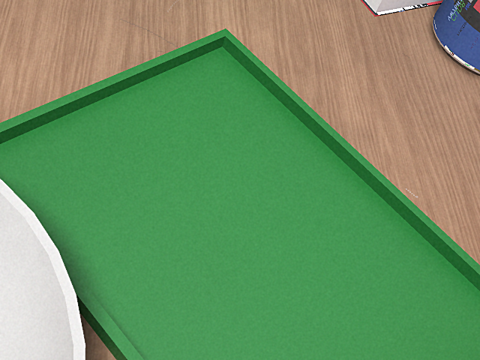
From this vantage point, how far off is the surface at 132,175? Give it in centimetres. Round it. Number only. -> 25
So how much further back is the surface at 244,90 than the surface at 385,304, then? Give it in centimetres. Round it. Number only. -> 5
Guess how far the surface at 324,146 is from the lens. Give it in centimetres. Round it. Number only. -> 29
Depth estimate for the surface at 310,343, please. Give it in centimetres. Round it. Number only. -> 23
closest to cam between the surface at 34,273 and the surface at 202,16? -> surface at 34,273
